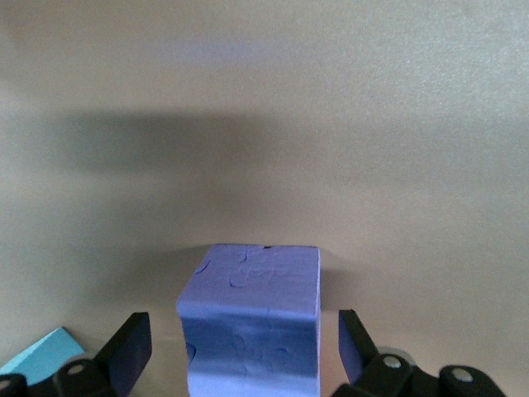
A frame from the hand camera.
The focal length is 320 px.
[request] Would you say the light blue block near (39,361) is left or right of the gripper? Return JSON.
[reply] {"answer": "left"}
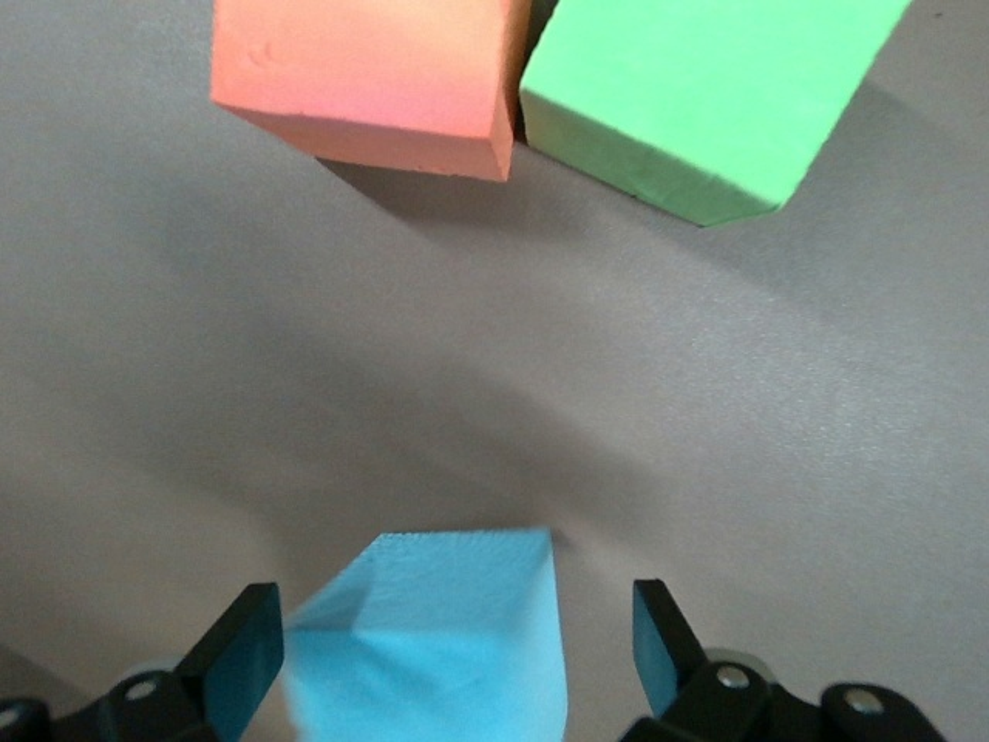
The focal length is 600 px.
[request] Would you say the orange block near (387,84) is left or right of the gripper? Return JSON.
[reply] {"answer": "left"}
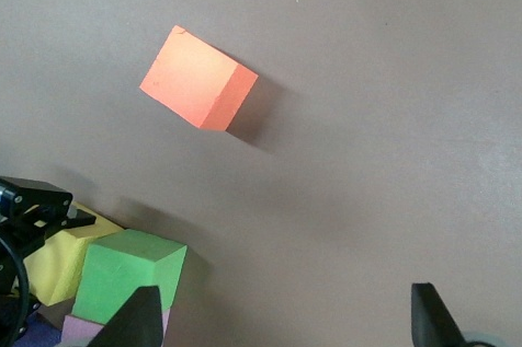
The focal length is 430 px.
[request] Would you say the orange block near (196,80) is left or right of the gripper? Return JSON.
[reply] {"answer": "left"}
